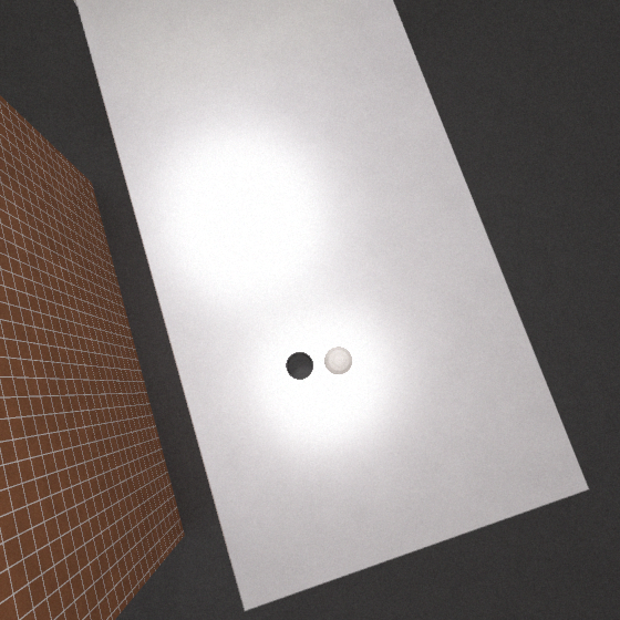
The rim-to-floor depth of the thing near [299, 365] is 0.032 meters.
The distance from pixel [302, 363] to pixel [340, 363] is 0.066 meters.
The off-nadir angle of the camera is 9 degrees.
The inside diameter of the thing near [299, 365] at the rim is 0.038 meters.
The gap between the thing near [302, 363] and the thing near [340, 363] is 0.017 meters.
